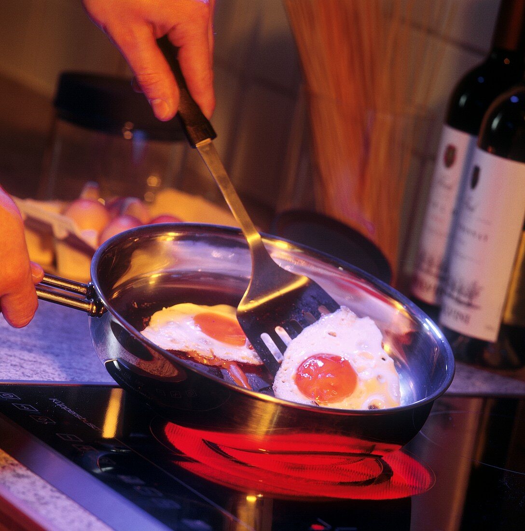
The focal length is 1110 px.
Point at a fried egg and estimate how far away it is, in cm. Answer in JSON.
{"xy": [339, 365], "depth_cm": 73.6}
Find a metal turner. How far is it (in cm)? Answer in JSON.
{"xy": [268, 278], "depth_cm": 78.6}
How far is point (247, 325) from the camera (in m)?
0.763
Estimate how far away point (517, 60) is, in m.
0.950
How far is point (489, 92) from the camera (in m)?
0.943
